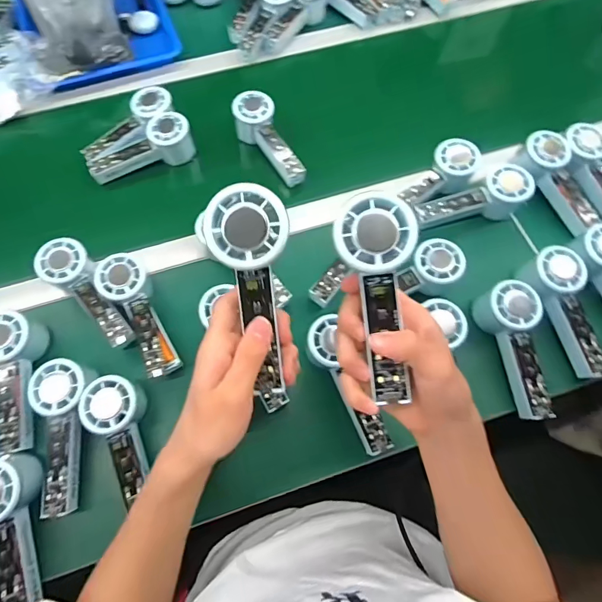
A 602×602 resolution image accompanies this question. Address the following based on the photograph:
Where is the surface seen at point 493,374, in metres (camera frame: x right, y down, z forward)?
(0.237, 0.087, 0.551)

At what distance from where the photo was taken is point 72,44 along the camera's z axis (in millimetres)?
586

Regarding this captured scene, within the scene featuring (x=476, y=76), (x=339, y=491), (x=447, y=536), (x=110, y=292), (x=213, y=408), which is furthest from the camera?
(x=476, y=76)

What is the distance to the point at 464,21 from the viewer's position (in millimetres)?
853

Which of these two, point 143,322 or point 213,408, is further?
point 143,322

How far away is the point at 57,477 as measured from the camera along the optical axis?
436mm

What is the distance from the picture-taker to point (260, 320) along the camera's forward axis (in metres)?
0.30

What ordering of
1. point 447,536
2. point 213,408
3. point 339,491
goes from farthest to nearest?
point 339,491, point 447,536, point 213,408

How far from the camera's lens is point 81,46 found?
1.942 feet

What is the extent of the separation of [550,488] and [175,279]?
1276 millimetres

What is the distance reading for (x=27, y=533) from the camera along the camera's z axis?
43.2cm

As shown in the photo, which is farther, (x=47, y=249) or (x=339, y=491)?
(x=339, y=491)

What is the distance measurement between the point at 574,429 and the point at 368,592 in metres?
1.04

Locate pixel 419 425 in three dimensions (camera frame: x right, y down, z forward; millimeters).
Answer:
(91, 95, 348)

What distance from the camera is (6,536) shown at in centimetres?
41.1

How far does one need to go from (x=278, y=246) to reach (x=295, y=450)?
0.33 meters

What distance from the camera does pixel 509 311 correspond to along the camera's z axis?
500mm

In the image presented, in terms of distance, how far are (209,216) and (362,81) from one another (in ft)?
2.60

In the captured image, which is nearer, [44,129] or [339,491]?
[339,491]

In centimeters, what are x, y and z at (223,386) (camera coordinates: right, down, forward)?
(-5.4, 5.6, 29.0)

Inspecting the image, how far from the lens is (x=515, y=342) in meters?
0.50

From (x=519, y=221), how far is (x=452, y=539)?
42.1cm

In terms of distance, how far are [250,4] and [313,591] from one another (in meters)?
0.83
